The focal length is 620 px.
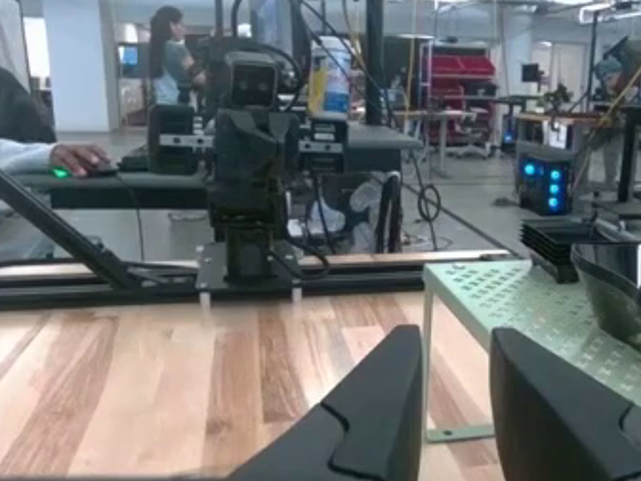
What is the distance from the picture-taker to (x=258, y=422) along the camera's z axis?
19.30 inches

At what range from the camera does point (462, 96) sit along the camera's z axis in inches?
198.85

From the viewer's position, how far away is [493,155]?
17.361ft

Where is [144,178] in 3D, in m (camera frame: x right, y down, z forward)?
(-0.340, -0.121, 1.264)

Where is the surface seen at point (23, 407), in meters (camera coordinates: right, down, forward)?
(-0.235, 0.134, 0.523)

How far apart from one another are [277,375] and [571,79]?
5.158 metres

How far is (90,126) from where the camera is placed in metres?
4.766

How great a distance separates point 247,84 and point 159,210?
744 millimetres

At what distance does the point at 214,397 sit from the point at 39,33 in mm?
4848

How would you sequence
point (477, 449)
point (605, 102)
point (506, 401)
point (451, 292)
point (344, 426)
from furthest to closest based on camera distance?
point (605, 102)
point (477, 449)
point (451, 292)
point (506, 401)
point (344, 426)

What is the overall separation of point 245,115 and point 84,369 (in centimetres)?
27.4

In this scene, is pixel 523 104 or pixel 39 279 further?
pixel 523 104

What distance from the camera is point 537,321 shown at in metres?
0.322

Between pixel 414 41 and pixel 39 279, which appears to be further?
pixel 414 41

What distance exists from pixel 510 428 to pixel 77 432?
462 millimetres

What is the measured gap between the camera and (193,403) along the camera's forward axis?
1.709 ft

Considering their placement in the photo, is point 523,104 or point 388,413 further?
point 523,104

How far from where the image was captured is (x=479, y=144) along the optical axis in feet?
17.234

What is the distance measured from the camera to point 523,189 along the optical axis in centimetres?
518.4

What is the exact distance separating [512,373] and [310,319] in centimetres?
62.0

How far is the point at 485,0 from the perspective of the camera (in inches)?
195.39

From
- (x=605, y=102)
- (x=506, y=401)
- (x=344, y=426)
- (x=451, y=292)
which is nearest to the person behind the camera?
(x=344, y=426)

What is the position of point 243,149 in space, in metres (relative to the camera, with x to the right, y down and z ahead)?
(-0.067, -0.081, 0.572)
